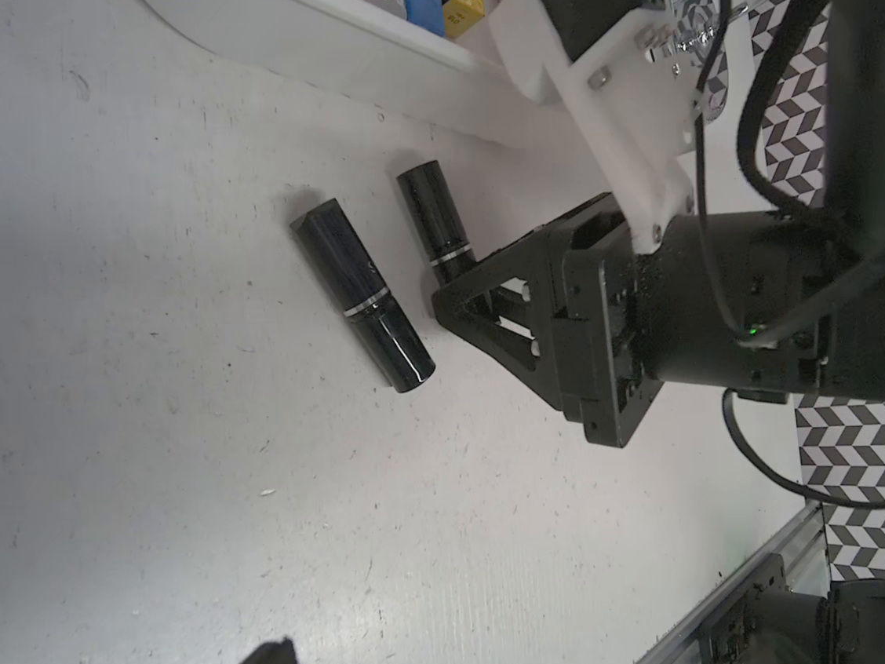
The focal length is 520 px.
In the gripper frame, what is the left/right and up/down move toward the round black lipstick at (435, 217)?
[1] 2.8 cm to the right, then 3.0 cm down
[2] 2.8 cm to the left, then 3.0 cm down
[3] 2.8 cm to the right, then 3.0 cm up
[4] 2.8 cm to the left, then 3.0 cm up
4
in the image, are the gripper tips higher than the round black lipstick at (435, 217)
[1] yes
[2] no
2
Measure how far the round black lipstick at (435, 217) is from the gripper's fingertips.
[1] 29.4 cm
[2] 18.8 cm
2
